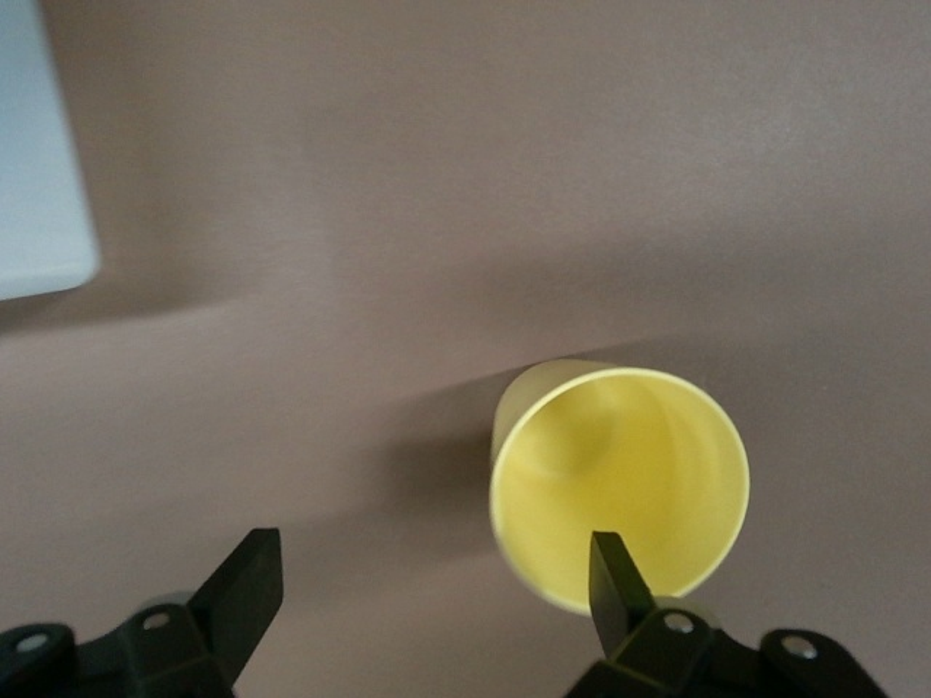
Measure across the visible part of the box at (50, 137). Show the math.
Actual span ≈ 9.3 cm
Endpoints: (50, 42), (50, 293)
Apparent span = 293 - 42 = 251 px
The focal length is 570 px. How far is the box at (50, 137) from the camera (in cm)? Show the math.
Depth = focal length · actual span / apparent span = 570 · 9.3 / 251 = 21.1 cm
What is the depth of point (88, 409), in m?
0.230
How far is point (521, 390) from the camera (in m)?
0.205
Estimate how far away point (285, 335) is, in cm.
23.1
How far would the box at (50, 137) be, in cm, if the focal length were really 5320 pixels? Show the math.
Depth = focal length · actual span / apparent span = 5320 · 9.3 / 251 = 197.1 cm
